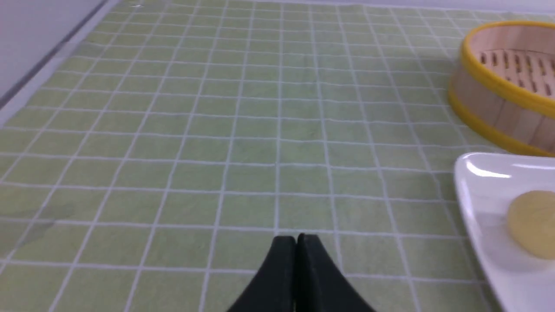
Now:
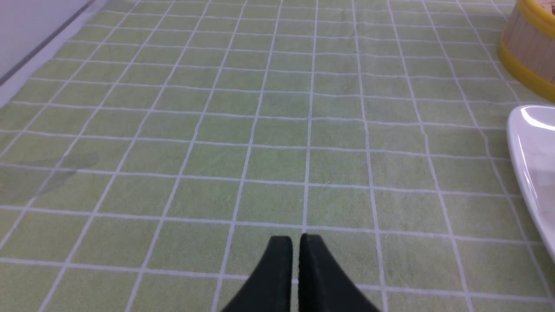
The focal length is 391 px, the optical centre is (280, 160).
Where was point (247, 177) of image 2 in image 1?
[220, 224]
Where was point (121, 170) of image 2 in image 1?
[98, 220]
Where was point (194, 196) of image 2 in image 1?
[170, 246]
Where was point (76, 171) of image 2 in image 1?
[54, 222]
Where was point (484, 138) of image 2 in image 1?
[436, 182]
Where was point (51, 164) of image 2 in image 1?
[27, 217]
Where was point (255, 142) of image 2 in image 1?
[226, 189]
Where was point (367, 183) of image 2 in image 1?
[332, 228]
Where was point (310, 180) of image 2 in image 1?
[280, 226]
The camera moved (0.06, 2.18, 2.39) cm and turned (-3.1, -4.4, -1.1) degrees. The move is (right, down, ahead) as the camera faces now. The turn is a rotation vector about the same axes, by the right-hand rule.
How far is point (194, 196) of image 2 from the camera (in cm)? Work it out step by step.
Same point in image 1: (170, 246)
Lens distortion: small
Without the rotation = (170, 246) rotated by (3.1, 4.4, 1.1) degrees = (201, 221)
Disparity in y = 221 - 196 = 25 px
Pixels from centre = 221 - 160 = 61 px
Depth = (focal length · move down - pixels from centre · move ahead) / disparity = (391 · 2.18 - 61 · 2.39) / 25 = (852.38 - 145.79) / 25 = 706.59 / 25 = 28.3 cm
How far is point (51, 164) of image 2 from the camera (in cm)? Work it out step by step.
Same point in image 1: (27, 217)
Lens distortion: small
Without the rotation = (27, 217) rotated by (3.1, 4.4, 1.1) degrees = (68, 189)
Disparity in y = 189 - 164 = 25 px
Pixels from centre = 189 - 160 = 29 px
Depth = (focal length · move down - pixels from centre · move ahead) / disparity = (391 · 2.18 - 29 · 2.39) / 25 = (852.38 - 69.31) / 25 = 783.07 / 25 = 31.3 cm
